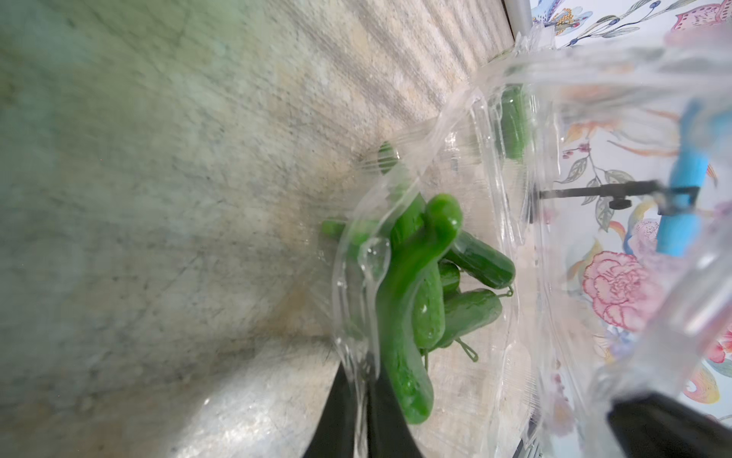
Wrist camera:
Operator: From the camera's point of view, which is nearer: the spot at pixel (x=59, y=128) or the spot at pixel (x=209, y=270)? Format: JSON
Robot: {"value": "spot at pixel (x=59, y=128)"}
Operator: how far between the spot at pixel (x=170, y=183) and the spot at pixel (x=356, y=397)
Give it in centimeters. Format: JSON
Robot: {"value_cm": 8.5}
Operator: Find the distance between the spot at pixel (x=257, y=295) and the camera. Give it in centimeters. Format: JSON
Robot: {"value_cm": 10.3}
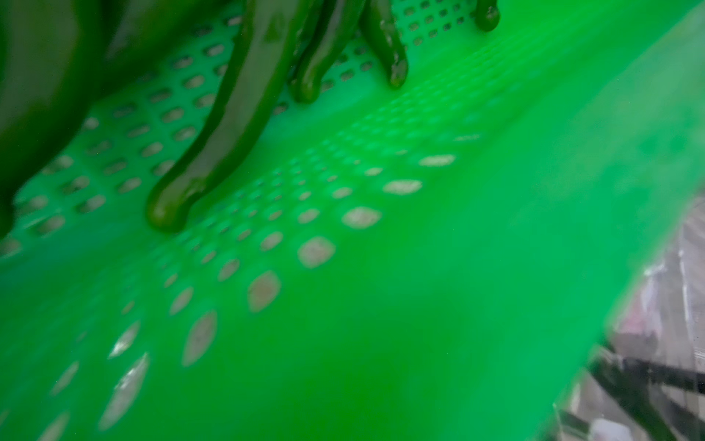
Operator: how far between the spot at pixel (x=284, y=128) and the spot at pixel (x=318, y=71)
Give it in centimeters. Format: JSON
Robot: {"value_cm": 2.4}
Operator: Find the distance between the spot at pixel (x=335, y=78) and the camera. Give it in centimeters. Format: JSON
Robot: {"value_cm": 10.8}
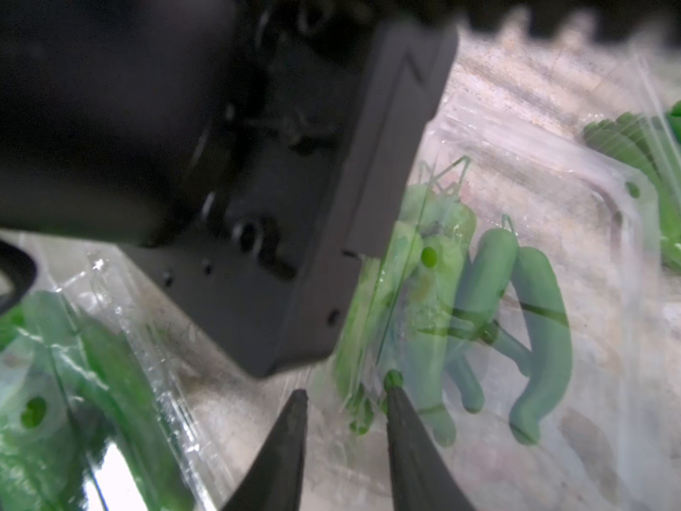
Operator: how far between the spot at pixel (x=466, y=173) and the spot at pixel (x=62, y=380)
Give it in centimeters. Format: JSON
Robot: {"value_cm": 24.5}
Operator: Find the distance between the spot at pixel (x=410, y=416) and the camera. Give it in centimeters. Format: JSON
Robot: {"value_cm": 8.0}
